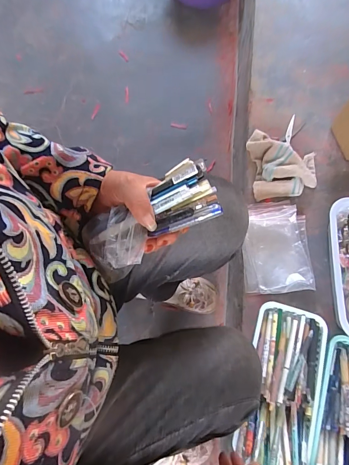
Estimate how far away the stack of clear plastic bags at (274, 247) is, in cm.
68.1
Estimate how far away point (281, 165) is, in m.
0.713
